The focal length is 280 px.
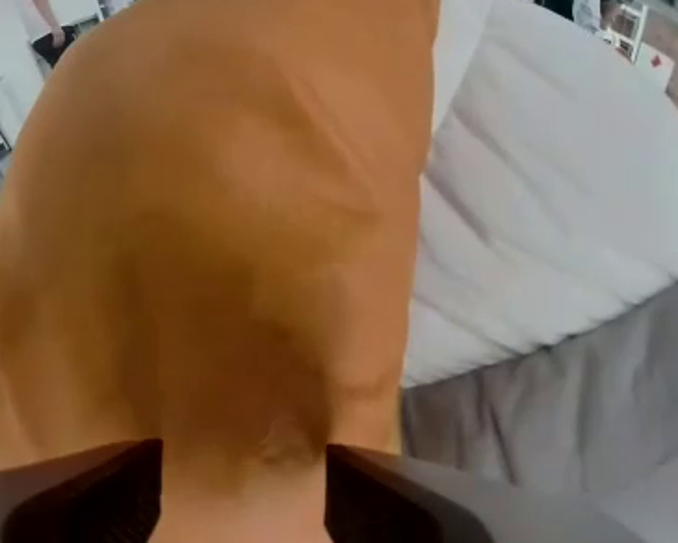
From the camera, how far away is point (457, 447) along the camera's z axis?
0.708ft

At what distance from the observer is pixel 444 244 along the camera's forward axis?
0.232 m

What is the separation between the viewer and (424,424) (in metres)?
0.254

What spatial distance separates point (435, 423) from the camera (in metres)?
0.246

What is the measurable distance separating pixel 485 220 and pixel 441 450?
0.190m

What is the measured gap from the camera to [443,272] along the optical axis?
9.30 inches

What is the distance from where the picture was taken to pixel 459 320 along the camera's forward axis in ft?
0.789

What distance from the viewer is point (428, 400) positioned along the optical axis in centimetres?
26.7

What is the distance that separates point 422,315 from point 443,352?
4.1 cm

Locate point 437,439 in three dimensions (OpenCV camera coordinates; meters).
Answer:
(0.097, 0.145, 0.234)

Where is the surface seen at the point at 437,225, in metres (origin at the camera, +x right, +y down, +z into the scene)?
(0.079, -0.036, 0.233)

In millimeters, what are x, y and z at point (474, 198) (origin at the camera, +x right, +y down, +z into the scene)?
(103, -55, 215)

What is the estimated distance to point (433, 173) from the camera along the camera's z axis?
234 millimetres

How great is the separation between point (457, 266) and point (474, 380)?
0.340 feet

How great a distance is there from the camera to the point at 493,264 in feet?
0.707
